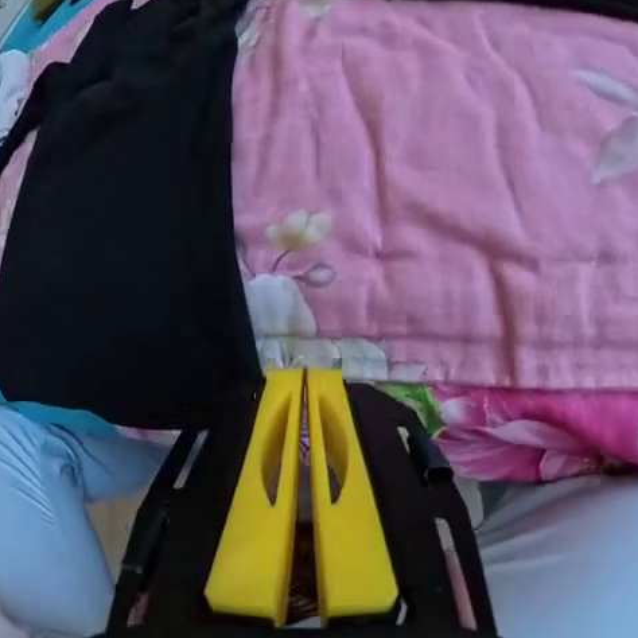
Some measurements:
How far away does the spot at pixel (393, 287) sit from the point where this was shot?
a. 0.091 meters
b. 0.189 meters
b.
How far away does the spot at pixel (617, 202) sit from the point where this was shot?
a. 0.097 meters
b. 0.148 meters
b.
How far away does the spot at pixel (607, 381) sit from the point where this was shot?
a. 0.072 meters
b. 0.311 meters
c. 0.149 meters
c.
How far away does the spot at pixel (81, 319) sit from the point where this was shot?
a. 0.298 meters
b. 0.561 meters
a.
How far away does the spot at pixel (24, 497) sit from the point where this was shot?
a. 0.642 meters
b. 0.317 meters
b.
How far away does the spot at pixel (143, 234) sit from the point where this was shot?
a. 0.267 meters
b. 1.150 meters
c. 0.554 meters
a.
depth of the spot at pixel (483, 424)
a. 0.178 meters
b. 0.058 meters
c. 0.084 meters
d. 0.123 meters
a.
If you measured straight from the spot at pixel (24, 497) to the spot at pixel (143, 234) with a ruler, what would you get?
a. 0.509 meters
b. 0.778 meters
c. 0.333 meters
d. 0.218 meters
c.
